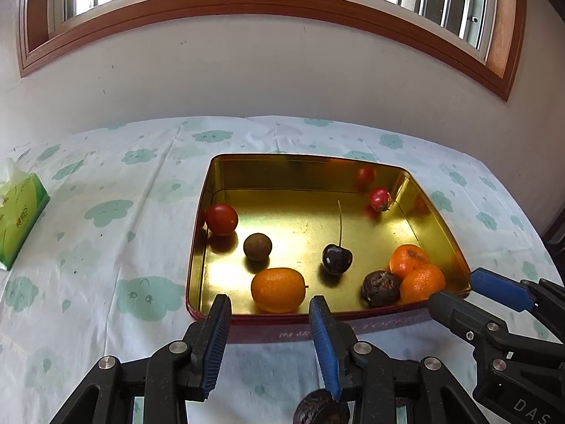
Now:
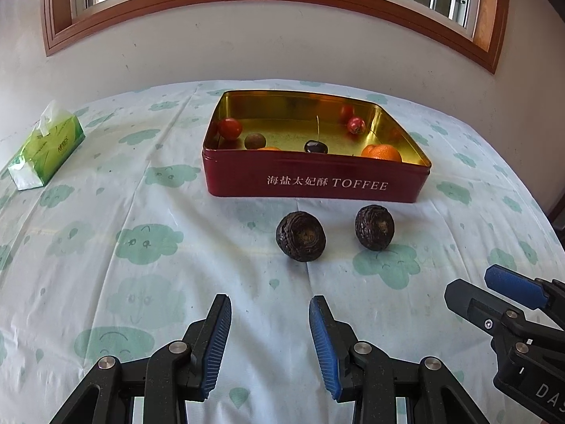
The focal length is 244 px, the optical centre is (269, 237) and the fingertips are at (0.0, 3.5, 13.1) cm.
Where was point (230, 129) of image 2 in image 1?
[222, 222]
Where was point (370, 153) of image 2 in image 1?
[409, 274]
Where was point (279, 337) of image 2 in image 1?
out of view
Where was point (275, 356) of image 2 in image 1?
out of view
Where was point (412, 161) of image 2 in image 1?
[443, 257]
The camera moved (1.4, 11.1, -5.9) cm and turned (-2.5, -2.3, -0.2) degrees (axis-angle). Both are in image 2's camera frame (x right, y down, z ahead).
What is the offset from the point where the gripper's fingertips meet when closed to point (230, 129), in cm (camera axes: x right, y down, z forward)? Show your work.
Match in image 1: (222, 222)
Lens distortion: too large to triangulate
Depth ≈ 27.6 cm
Right of the camera ≈ -4.8 cm
Down from the camera ≈ -13.4 cm
Offset = (right, down, depth) − fingertips = (-4.8, -13.4, 27.6) − (0.0, 3.5, 13.1) = (-4.8, -16.9, 14.5) cm
Would closing now pinch that exact spot? no
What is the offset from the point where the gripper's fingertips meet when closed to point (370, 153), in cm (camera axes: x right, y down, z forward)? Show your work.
Match in image 1: (409, 274)
Lens distortion: too large to triangulate
Depth ≈ 21.8 cm
Right of the camera ≈ 10.1 cm
Down from the camera ≈ -8.4 cm
Offset = (right, down, depth) − fingertips = (10.1, -8.4, 21.8) − (0.0, 3.5, 13.1) = (10.1, -11.9, 8.7) cm
Would closing now pinch that exact spot? no
